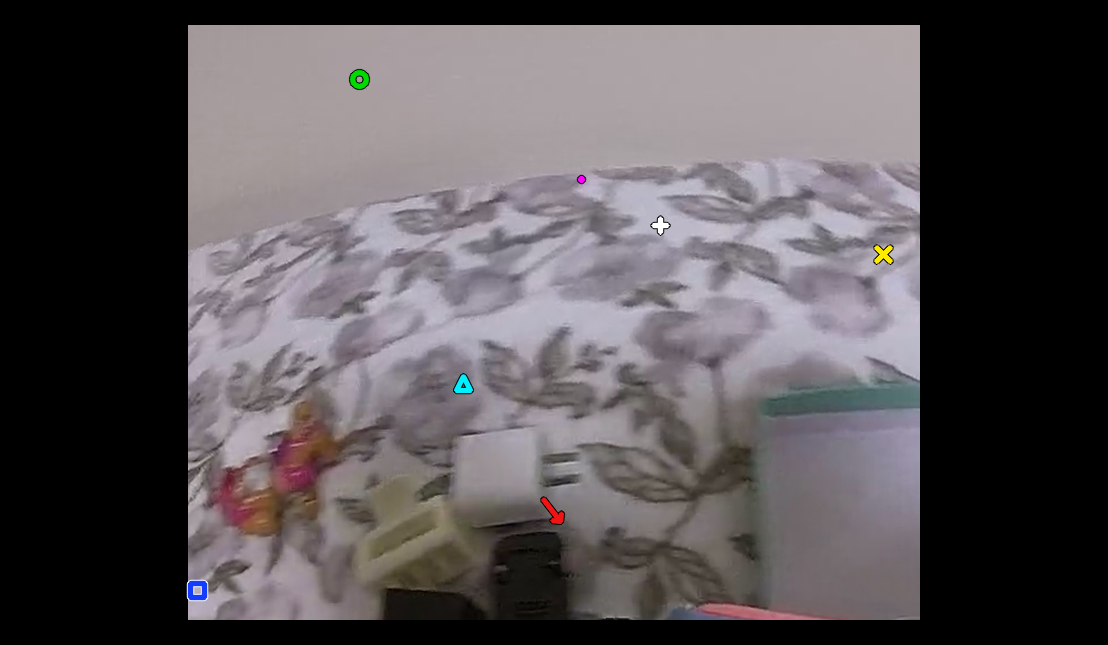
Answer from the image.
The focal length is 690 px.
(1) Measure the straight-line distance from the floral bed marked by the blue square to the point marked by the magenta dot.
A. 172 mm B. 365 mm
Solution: B
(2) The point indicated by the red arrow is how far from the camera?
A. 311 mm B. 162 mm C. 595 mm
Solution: A
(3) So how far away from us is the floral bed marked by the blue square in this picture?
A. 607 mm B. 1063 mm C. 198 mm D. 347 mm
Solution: D
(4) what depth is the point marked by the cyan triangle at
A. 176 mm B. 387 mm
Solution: B
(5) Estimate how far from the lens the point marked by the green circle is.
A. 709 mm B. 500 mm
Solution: B
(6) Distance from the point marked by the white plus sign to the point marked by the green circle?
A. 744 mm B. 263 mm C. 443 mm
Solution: B
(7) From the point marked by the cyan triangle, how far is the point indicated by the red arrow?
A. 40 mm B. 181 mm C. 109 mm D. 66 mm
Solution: C
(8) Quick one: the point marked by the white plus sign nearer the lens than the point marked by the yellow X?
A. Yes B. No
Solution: B
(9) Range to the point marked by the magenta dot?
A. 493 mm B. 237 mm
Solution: A
